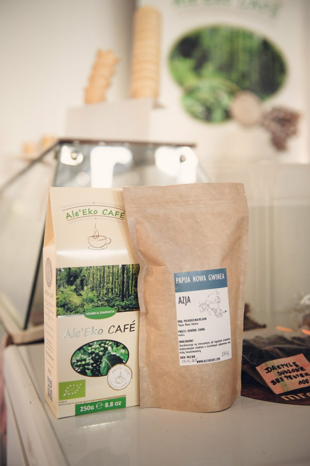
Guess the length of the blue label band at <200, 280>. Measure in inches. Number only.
1.9
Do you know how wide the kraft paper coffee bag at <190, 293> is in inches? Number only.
3.9
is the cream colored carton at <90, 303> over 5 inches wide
no
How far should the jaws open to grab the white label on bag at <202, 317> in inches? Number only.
1.9
